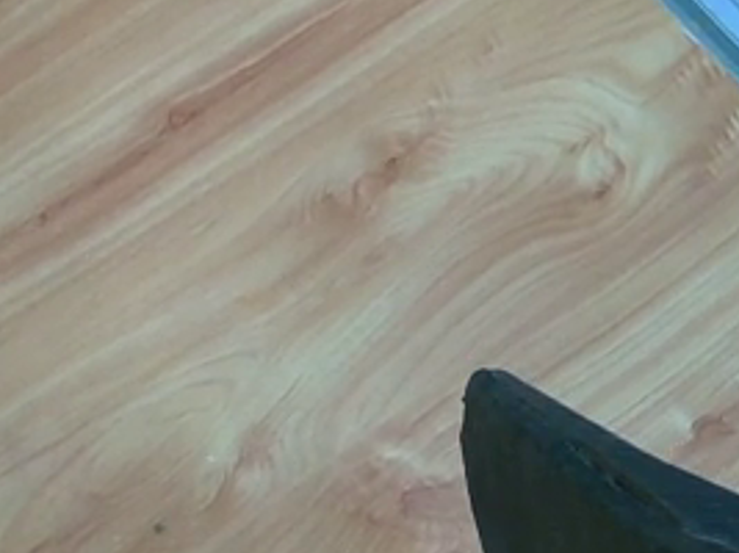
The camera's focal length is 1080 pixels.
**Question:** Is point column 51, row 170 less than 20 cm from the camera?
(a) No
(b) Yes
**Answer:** (a)

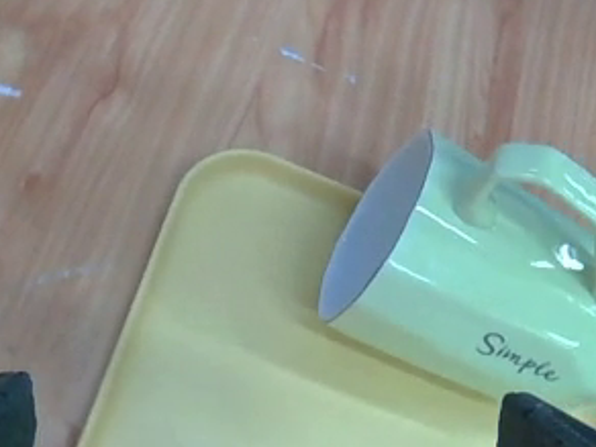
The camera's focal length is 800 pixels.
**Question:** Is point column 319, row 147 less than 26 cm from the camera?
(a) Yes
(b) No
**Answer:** (b)

